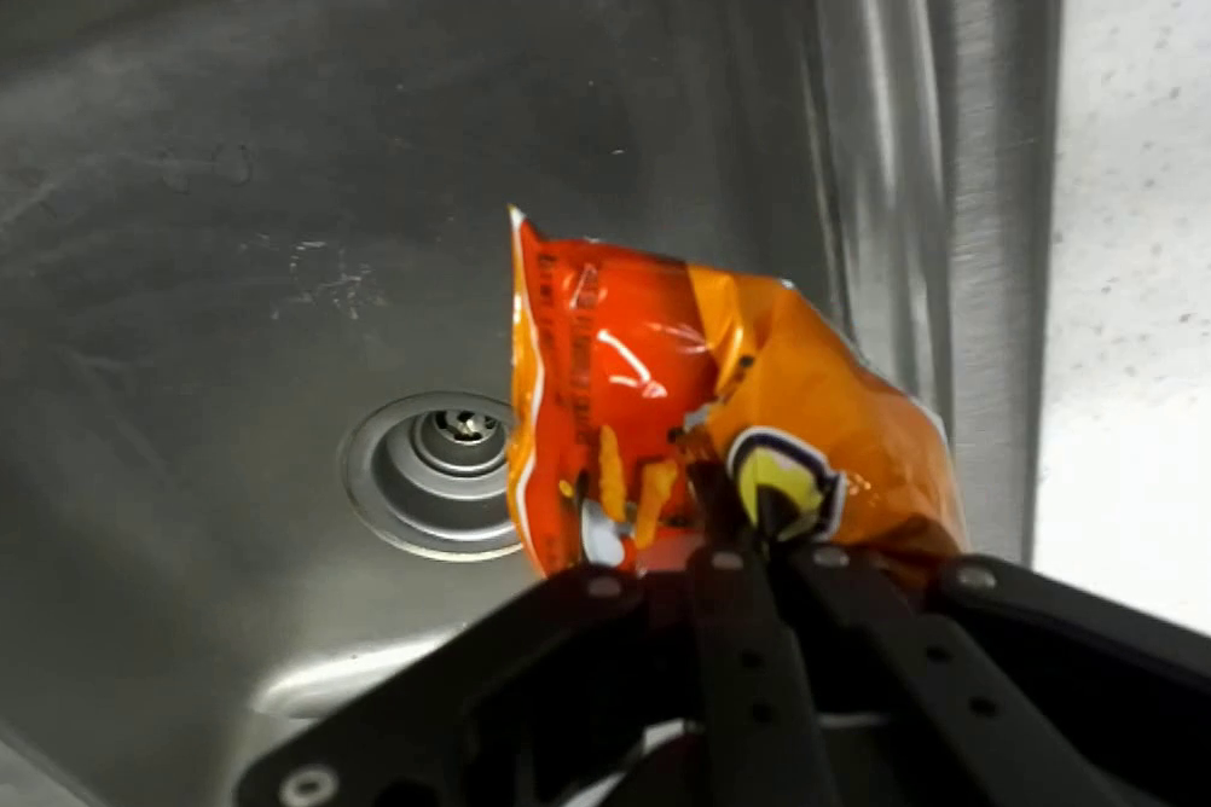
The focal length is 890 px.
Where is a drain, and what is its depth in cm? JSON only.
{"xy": [428, 445], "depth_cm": 47.7}
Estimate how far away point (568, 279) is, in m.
0.159
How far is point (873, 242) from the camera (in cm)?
22.6
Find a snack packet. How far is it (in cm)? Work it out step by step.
Pixel: (685, 366)
Edge pixels: (513, 392), (900, 392)
Apparent span = 900 − 513 = 387 px
Real span ≈ 6.8 cm
Depth = focal length × real span / apparent span = 890 × 6.8 / 387 = 15.6 cm
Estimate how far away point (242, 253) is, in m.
0.365
